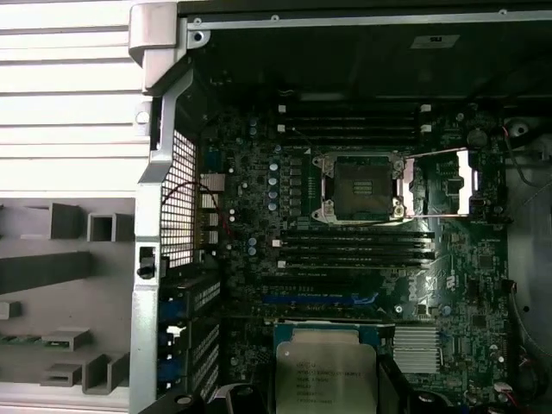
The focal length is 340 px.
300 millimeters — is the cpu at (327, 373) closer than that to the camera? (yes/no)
yes
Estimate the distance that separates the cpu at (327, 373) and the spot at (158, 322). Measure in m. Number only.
0.115
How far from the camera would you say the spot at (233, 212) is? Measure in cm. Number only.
34.4
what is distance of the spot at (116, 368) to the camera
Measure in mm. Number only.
339
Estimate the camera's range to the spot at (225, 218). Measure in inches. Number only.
13.8
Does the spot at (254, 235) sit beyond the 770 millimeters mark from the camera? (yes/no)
no
